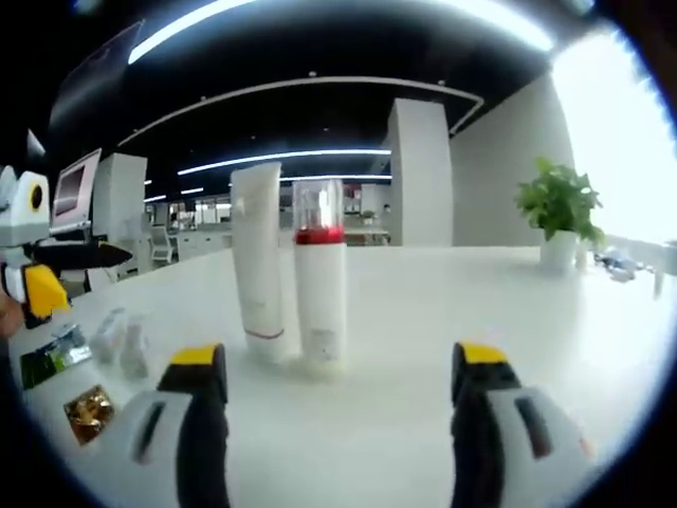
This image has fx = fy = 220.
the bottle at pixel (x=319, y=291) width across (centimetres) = 3.8
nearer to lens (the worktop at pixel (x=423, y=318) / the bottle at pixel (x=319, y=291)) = bottle
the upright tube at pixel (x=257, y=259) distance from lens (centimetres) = 17.4
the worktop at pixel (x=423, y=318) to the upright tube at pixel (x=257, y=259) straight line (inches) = 9.3
